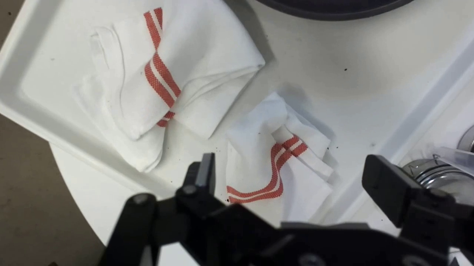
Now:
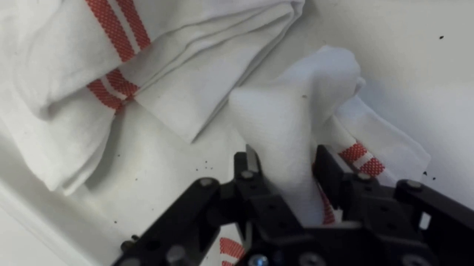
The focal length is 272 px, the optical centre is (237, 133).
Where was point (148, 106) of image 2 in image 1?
[182, 122]
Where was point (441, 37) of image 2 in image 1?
[345, 69]
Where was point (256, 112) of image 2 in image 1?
[242, 136]
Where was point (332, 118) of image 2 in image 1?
[281, 126]
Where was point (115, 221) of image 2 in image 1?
[171, 181]
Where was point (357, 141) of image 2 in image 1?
[294, 135]
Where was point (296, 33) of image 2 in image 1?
[263, 71]
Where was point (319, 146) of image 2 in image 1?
[276, 139]
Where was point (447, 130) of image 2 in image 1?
[346, 122]
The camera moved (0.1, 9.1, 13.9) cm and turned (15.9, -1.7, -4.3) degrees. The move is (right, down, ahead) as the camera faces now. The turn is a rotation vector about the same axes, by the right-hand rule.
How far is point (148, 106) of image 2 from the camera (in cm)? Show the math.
Same point in image 1: (182, 122)
Lens distortion: small
Without the rotation = (182, 122) rotated by (-15.9, 1.7, 4.3) degrees = (187, 195)
Disparity in y = 195 - 106 = 89 px
Pixels from centre = 195 - 133 = 62 px
Depth = (focal length * move down - pixels from centre * move ahead) / disparity = (272 * 9.1 - 62 * 13.9) / 89 = (2475.2 - 861.8) / 89 = 1613.4 / 89 = 18.1 cm
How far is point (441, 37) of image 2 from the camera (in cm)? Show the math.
Same point in image 1: (345, 69)
Lens distortion: small
Without the rotation = (345, 69) rotated by (-15.9, 1.7, 4.3) degrees = (354, 154)
Disparity in y = 154 - 37 = 117 px
Pixels from centre = 154 - 133 = 21 px
Depth = (focal length * move down - pixels from centre * move ahead) / disparity = (272 * 9.1 - 21 * 13.9) / 117 = (2475.2 - 291.9) / 117 = 2183.3 / 117 = 18.7 cm
